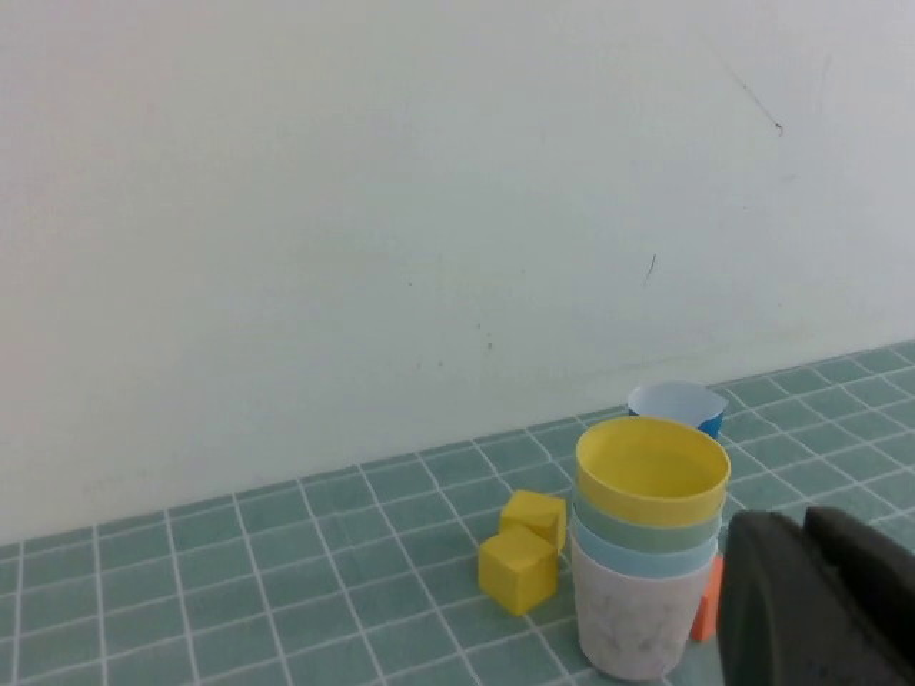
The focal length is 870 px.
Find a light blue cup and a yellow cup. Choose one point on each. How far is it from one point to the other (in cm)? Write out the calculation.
Light blue cup: at (688, 403), depth ≈ 52.4 cm
Yellow cup: at (649, 470), depth ≈ 48.5 cm
Difference across the image ≈ 4.7 cm
Depth difference = 52.4 - 48.5 = 3.9 cm
Total distance = √(difference across the image² + depth difference²) = √(4.7² + 3.9²) = 6.1 cm
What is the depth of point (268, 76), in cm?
56.2
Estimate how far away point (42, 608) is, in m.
0.555
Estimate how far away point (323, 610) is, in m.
0.546
